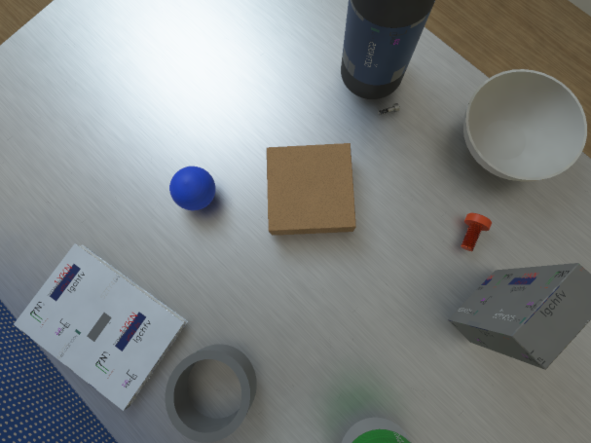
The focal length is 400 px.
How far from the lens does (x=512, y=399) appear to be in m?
0.47

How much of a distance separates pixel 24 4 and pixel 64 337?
171.8 centimetres

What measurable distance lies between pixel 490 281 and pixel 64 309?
1.716 ft

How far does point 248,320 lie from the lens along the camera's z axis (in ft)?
1.65

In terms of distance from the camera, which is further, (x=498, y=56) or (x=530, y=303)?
(x=498, y=56)

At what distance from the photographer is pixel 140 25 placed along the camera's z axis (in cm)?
57.8

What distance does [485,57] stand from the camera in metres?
1.46

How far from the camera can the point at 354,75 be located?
500mm

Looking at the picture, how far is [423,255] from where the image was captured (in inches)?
19.88

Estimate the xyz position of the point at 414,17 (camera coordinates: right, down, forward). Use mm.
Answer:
(116, -199, 377)

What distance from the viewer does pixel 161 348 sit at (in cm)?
48.6

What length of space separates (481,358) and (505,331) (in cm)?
16.0

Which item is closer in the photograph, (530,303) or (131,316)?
(530,303)

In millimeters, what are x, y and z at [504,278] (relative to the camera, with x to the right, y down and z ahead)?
(236, 64, 446)

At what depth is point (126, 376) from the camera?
483 millimetres

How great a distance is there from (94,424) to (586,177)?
3.007 ft
